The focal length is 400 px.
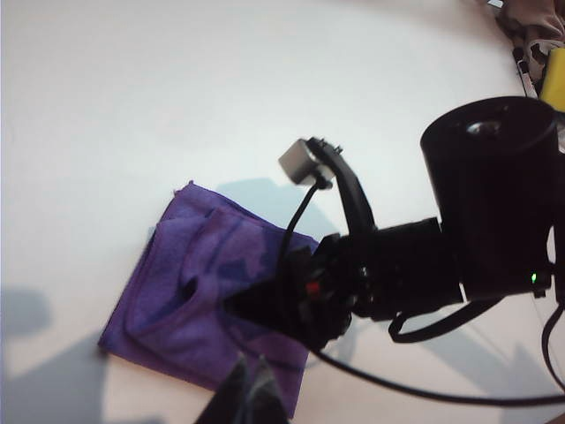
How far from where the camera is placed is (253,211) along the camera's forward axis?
38.1 cm

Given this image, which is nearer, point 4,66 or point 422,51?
point 4,66

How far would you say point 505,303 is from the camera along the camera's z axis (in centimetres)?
50.4

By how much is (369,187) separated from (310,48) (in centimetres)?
19.3

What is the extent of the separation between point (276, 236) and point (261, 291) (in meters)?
0.094

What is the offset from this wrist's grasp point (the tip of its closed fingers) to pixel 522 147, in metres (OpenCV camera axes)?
(0.111, -0.067, 0.082)

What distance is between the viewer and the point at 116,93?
0.358 meters

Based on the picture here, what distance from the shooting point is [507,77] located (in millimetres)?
730

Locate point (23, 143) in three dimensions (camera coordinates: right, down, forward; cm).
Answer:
(-20.4, -5.3, 30.8)

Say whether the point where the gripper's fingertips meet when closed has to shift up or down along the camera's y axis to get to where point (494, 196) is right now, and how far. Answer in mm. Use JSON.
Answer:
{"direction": "up", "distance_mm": 46}

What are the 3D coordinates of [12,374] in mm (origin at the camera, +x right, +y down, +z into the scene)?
(-177, 103, 256)

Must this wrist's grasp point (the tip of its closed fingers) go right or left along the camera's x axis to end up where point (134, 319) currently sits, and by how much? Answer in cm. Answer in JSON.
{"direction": "left", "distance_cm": 10.1}

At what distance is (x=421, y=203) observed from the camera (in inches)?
19.62

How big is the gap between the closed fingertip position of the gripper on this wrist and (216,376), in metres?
0.221

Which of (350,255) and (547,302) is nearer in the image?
(350,255)

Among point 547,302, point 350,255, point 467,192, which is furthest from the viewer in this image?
point 547,302

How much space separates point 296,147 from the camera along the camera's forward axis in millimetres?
268

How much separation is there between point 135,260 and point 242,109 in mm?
191

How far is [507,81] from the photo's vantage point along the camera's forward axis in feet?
2.373

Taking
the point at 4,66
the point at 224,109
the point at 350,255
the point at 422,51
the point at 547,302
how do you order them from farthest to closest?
the point at 422,51 > the point at 547,302 > the point at 224,109 > the point at 4,66 > the point at 350,255

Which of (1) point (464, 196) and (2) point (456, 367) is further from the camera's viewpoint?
(2) point (456, 367)

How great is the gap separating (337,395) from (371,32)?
482 millimetres

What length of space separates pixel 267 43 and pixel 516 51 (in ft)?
1.851

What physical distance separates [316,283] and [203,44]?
1.025ft

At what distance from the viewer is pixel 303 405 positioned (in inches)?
13.29

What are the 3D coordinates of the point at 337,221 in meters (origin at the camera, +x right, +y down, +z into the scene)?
(0.051, 0.009, 0.425)

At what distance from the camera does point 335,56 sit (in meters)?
0.522
